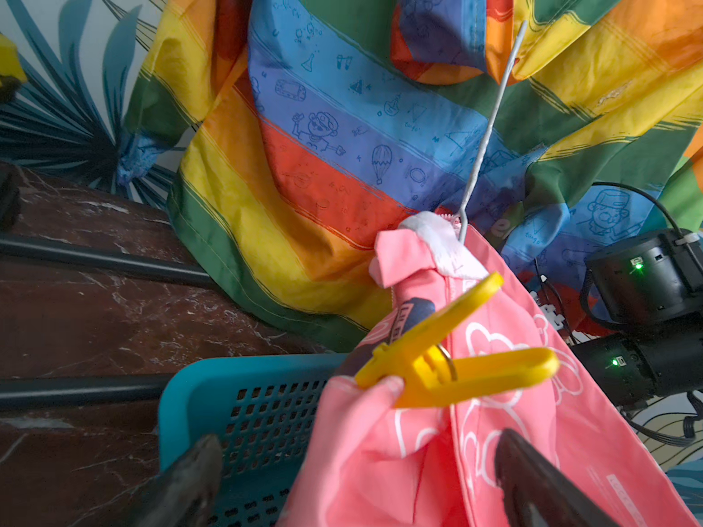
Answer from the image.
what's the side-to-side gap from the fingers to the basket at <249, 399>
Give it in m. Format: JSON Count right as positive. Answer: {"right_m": -0.078}
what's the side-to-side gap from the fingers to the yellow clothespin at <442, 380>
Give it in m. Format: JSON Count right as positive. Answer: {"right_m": 0.033}
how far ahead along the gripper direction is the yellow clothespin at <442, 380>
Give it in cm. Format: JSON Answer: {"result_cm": 2.7}
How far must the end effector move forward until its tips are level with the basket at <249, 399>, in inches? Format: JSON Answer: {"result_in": 3.6}
